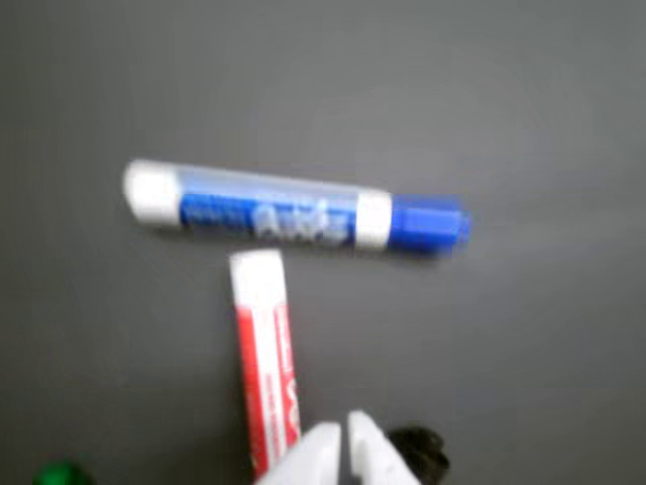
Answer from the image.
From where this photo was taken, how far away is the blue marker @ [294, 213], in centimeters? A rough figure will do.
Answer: Approximately 13 cm.
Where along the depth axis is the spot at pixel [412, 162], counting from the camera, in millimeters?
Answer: Approximately 150 mm.
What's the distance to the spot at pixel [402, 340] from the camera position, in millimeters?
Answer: Approximately 141 mm.
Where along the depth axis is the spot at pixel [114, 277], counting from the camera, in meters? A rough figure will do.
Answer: Approximately 0.15 m.
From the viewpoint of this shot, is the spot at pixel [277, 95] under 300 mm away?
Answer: Yes.
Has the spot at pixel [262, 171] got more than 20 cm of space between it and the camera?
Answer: No.
